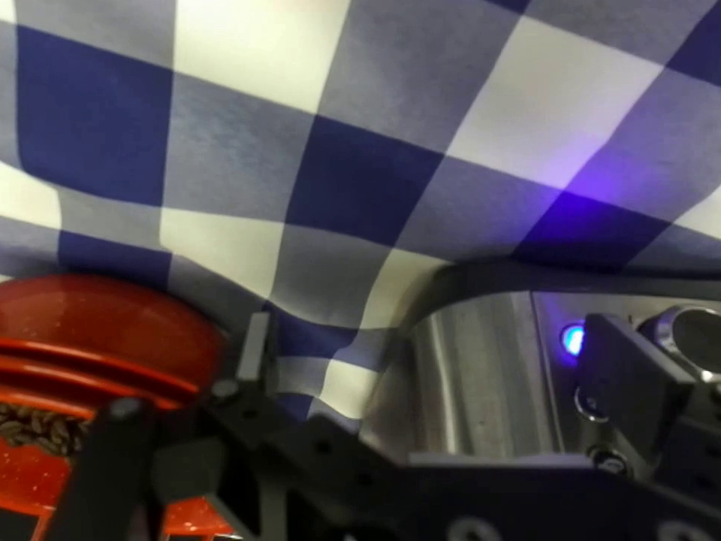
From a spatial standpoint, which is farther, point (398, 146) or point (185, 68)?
point (398, 146)

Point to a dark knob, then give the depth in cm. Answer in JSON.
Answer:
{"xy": [705, 342], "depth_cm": 16.5}

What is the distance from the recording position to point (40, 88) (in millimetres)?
147

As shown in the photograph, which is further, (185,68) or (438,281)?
(438,281)

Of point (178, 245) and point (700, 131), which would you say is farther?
point (178, 245)

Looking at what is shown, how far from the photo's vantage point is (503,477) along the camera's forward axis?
0.314ft

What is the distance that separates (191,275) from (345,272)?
6.0cm

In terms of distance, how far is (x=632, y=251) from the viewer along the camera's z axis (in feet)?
0.66

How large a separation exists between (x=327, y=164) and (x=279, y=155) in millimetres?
15

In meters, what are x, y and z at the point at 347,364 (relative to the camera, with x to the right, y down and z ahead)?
(-0.006, 0.043, 0.254)

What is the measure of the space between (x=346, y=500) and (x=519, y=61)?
11.8 cm

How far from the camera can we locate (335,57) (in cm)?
14.5

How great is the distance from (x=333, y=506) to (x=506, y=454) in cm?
8.8

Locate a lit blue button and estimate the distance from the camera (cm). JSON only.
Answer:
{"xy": [570, 340], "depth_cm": 17.2}

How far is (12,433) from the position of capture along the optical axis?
0.25 metres

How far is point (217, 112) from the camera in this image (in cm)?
15.7

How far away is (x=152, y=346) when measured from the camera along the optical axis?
0.18 m

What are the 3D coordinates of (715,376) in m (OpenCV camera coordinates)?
(0.098, 0.029, 0.160)

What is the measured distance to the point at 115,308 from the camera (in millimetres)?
189
